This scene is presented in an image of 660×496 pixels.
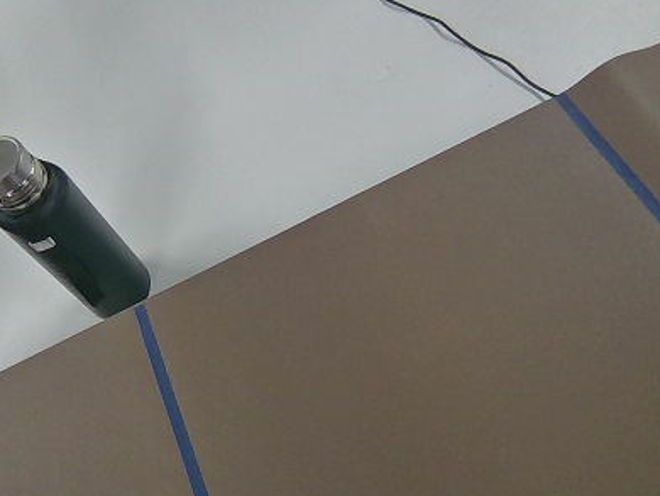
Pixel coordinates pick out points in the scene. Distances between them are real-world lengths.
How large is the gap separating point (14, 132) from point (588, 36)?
0.670 m

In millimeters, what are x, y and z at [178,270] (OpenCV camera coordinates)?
(-155, 23, 800)

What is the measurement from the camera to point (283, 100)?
0.887 metres

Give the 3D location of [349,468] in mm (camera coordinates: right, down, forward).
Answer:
(14, 158, 559)

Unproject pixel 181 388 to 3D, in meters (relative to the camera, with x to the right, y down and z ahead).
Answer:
(-0.118, 0.112, 0.619)

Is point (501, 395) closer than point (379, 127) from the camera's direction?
Yes

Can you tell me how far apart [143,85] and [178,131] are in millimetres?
96

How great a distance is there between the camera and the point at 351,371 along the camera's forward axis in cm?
59.7

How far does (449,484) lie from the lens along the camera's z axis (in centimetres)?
53.9

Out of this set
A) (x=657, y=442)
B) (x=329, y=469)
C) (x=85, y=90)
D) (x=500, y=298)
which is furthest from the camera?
(x=85, y=90)

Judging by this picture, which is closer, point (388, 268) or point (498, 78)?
point (388, 268)

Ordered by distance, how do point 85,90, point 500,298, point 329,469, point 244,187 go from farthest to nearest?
point 85,90, point 244,187, point 500,298, point 329,469

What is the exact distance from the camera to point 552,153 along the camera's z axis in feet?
2.152

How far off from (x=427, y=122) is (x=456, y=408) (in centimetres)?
35.9

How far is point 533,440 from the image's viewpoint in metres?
0.542

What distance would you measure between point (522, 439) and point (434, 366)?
8.1cm

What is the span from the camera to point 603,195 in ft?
2.054

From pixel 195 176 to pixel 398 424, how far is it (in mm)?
407

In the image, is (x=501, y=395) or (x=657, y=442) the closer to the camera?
(x=657, y=442)

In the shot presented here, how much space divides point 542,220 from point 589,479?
0.667ft

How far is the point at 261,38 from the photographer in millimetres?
947

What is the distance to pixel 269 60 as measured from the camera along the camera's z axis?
36.36 inches

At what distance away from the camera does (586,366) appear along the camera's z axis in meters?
0.560
